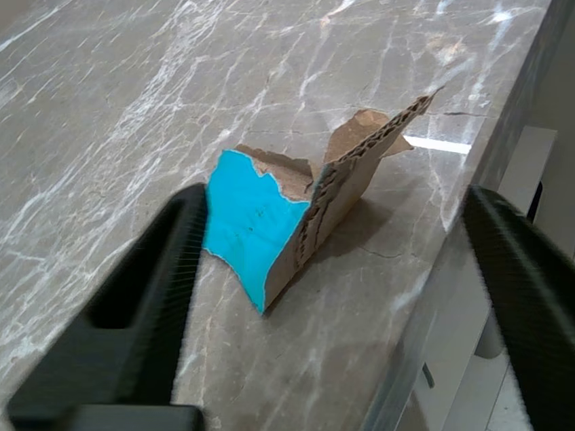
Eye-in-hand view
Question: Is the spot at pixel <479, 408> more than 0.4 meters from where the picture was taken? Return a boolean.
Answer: true

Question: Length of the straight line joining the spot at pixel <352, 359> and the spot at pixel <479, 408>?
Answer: 0.804 meters

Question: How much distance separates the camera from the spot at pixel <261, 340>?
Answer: 0.166 meters

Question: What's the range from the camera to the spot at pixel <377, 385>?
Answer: 0.140 meters

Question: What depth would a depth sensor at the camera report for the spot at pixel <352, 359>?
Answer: 0.147 meters

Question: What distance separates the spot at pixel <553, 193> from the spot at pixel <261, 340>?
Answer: 0.677 meters

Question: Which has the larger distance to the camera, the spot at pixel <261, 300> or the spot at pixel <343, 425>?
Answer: the spot at pixel <261, 300>

